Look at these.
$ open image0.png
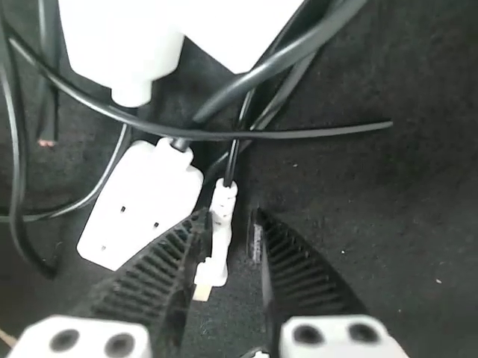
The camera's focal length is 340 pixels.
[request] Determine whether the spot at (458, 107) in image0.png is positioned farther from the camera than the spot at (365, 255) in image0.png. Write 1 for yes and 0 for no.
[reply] 0
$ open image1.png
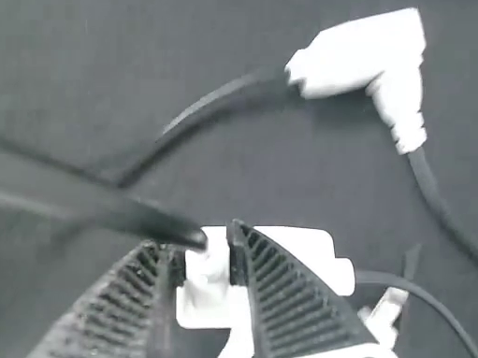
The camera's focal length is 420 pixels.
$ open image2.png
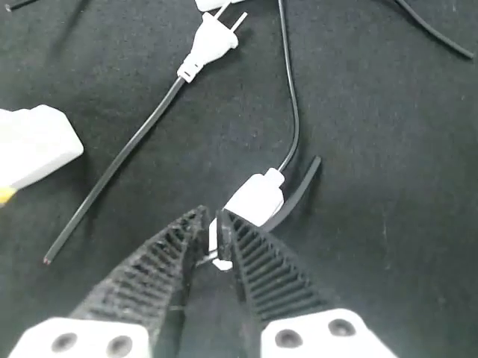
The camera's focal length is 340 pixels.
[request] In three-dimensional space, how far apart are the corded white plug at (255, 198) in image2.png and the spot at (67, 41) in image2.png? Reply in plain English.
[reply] About 15.4 centimeters.
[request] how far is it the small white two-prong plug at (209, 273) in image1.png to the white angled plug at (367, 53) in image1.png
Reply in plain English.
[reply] Around 13.1 centimeters, point to point.
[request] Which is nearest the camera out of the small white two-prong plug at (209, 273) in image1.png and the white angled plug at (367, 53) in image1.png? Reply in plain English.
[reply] The small white two-prong plug is the nearer one.
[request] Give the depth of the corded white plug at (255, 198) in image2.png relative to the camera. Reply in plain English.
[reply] 17.2 centimeters or so.
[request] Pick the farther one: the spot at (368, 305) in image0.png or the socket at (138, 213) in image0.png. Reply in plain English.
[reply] The spot at (368, 305) in image0.png lies farther out.
